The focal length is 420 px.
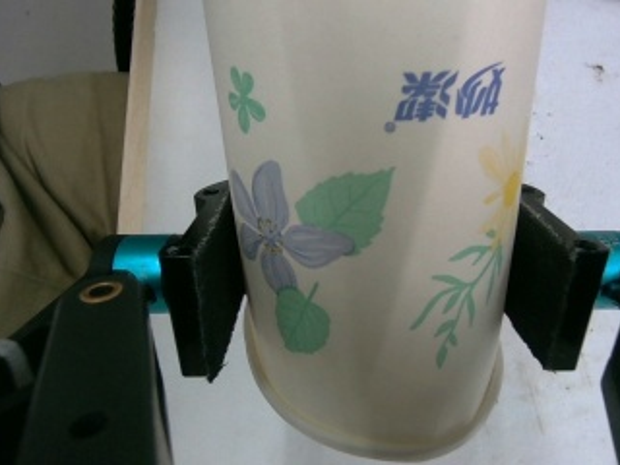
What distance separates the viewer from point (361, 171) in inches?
2.64

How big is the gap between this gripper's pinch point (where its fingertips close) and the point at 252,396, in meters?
0.10

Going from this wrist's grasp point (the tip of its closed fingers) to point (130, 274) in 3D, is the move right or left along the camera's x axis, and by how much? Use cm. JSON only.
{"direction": "left", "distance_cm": 4.7}

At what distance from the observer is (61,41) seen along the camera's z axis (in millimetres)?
1057

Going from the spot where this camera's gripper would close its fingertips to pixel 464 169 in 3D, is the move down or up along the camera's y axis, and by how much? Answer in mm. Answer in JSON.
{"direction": "up", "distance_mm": 17}

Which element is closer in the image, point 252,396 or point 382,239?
point 382,239

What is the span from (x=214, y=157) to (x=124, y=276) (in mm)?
147

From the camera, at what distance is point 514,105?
0.07 meters

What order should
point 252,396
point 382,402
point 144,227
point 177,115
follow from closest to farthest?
point 382,402 → point 252,396 → point 144,227 → point 177,115

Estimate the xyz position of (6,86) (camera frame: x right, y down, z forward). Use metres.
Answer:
(-0.241, -0.117, 0.346)

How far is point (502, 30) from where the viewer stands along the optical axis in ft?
0.20

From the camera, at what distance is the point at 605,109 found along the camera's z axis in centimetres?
23.1

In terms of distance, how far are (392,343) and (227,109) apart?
0.05m

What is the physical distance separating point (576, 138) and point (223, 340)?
0.22 meters

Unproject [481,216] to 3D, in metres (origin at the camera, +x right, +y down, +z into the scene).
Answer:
(0.030, -0.003, 0.073)

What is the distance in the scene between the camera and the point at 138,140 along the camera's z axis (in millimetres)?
220

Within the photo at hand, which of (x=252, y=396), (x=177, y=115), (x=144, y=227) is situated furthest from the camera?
(x=177, y=115)

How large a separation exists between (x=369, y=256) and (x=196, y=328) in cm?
3.5

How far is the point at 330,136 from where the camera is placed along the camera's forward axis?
66 millimetres

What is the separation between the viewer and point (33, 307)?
0.910ft

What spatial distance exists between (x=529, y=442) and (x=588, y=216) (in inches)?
4.49

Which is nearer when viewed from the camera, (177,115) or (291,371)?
(291,371)

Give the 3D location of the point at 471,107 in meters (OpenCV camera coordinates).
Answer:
(0.025, -0.019, 0.063)

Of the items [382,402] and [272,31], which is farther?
[382,402]

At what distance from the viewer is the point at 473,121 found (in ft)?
0.21

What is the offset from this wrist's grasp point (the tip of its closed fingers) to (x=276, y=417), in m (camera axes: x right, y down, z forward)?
(-0.028, 0.068, 0.059)

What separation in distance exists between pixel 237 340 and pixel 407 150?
139mm
